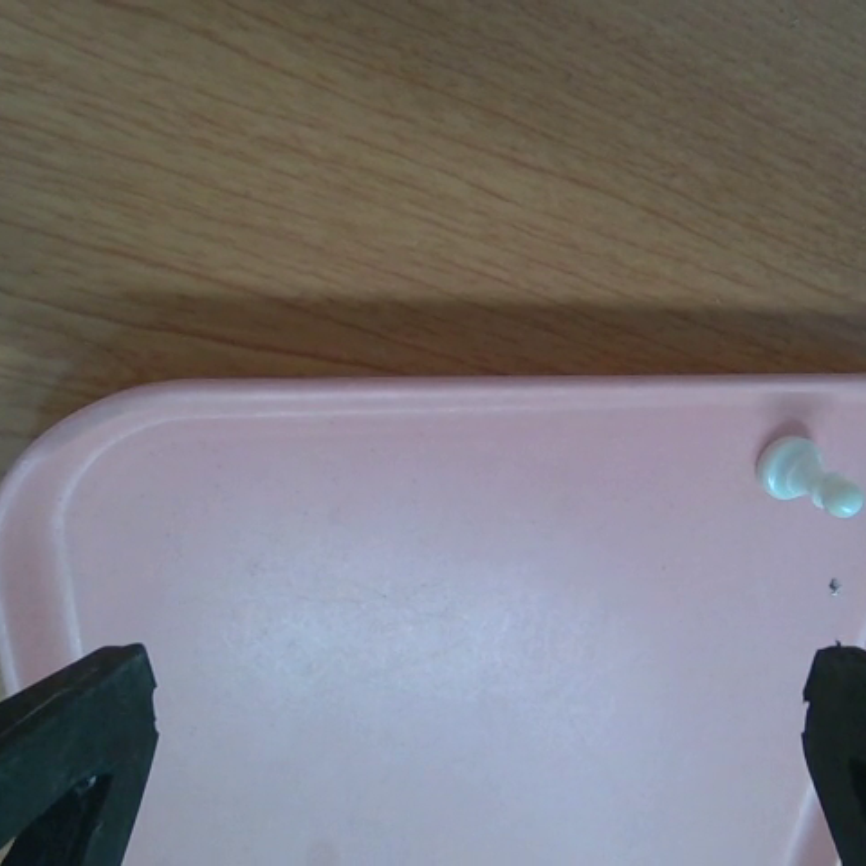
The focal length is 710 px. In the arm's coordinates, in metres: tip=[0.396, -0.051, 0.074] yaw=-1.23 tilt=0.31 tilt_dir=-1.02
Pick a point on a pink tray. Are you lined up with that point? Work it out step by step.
Pink tray: at (491, 621)
Where the gripper would land: (395, 504)
Gap right in the image ≈ 0.022 m
Gap up in the image ≈ -0.034 m
Image right, in the arm's axes = (cos(yaw), sin(yaw)) = (cos(-1.23), sin(-1.23)) = (0.334, -0.942)
Image up, in the arm's axes = (-sin(yaw), cos(yaw)) = (0.942, 0.334)
Move = gap right × image right + gap up × image up = 0.022 × (0.334, -0.942) + (-0.034) × (0.942, 0.334) = (-0.025, -0.032) m
Target = tip + move = (0.396, -0.051) + (-0.025, -0.032) = (0.371, -0.083) m
Distance to move = √((-0.025)² + (-0.032)²) = 0.041 m
Lined up (within 0.02 m)? 0.041 ≥ 0.02, so no
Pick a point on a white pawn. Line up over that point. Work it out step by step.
White pawn: at (792, 473)
Where the gripper would land: (395, 504)
Gap right in the image ≈ 0.095 m
Gap up in the image ≈ -0.003 m
Image right, in the arm's axes = (cos(yaw), sin(yaw)) = (cos(-1.23), sin(-1.23)) = (0.334, -0.942)
Image up, in the arm's axes = (-sin(yaw), cos(yaw)) = (0.942, 0.334)
Move = gap right × image right + gap up × image up = 0.095 × (0.334, -0.942) + (-0.003) × (0.942, 0.334) = (0.029, -0.090) m
Target = tip + move = (0.396, -0.051) + (0.029, -0.090) = (0.425, -0.141) m
Distance to move = √(0.029² + (-0.090)²) = 0.095 m
Lined up to begin with (within 0.02 m)? 0.095 ≥ 0.02, so no
